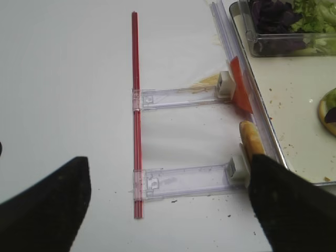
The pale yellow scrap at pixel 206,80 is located 32.2 cm from the end effector's fingertips.
